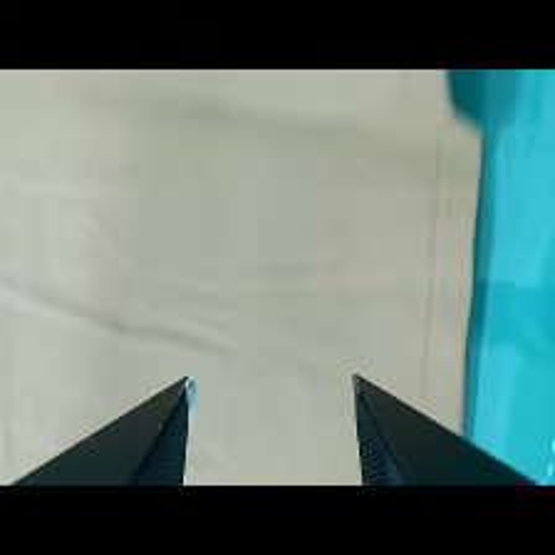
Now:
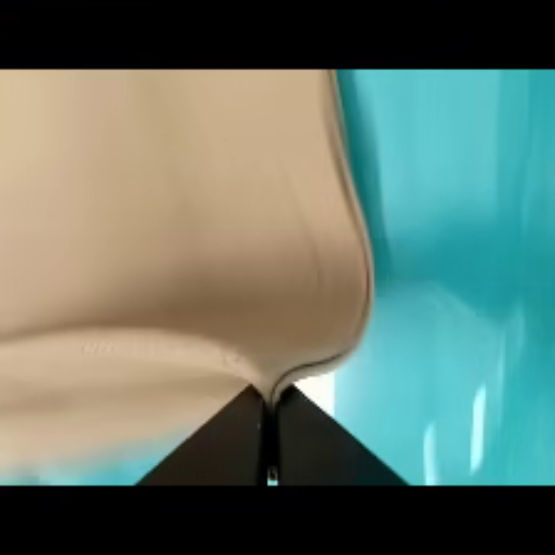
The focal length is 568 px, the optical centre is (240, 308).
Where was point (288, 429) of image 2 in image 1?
on the gripper
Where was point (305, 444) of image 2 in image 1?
on the gripper
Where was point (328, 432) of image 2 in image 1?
on the gripper
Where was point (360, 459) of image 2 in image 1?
on the gripper
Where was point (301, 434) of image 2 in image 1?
on the gripper
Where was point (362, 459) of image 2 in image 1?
on the gripper
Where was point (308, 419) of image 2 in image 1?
on the gripper
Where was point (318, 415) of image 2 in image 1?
on the gripper
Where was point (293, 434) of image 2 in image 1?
on the gripper
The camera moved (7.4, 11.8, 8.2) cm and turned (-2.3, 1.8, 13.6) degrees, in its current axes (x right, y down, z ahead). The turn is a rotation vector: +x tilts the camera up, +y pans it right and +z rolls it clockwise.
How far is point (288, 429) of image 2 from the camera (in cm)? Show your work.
In image 1: it moves with the camera, so can't triangulate
Depth by eye ≈ 13.3 cm
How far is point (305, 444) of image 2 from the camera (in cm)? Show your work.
In image 1: it moves with the camera, so can't triangulate
Depth by eye ≈ 12.4 cm
